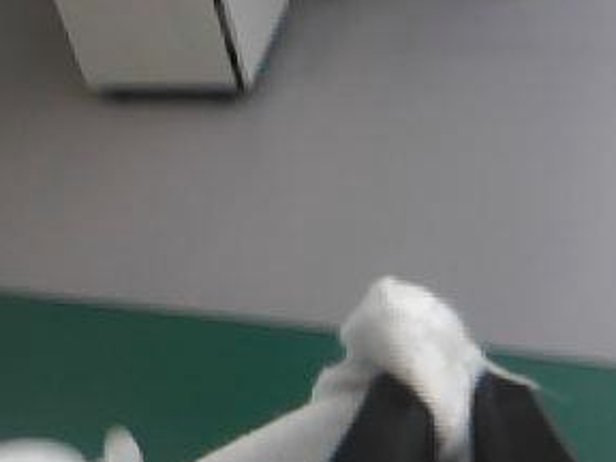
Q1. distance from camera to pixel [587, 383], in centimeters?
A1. Roughly 75.4 cm

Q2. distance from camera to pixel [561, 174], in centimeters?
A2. Roughly 204.2 cm

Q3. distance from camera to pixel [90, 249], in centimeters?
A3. Roughly 219.3 cm

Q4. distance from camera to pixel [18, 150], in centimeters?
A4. Roughly 250.2 cm

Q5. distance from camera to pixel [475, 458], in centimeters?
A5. Roughly 9.9 cm

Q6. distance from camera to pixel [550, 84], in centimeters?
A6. Roughly 225.8 cm

